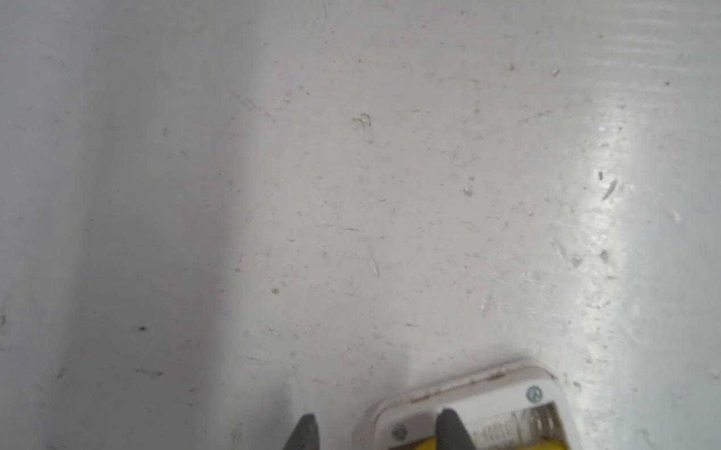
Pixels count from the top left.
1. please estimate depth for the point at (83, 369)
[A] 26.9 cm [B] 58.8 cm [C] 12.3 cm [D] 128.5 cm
[C] 12.3 cm
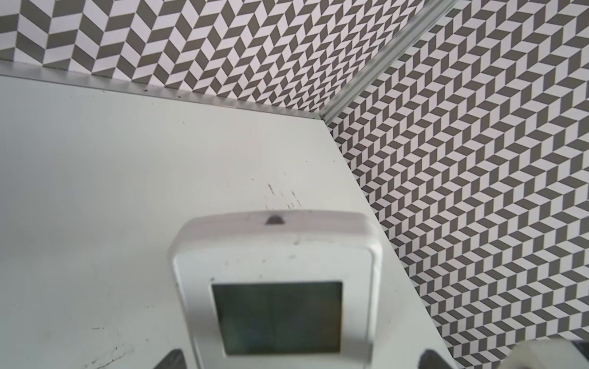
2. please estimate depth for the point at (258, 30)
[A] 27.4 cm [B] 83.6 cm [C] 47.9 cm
[C] 47.9 cm
